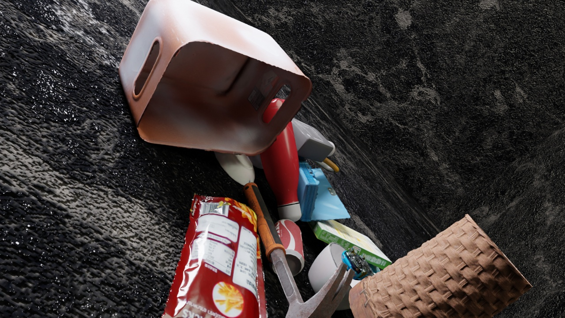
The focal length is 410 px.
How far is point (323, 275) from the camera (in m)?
0.679
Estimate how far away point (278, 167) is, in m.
0.753
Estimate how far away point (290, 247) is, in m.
0.626
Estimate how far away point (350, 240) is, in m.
0.841
